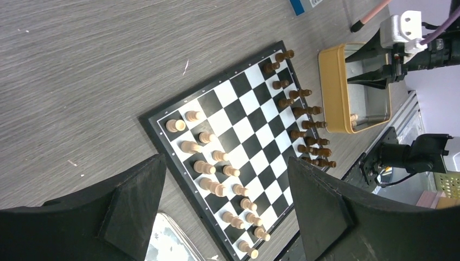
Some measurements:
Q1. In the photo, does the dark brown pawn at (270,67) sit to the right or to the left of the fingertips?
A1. right

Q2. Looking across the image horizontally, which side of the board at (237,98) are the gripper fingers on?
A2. left

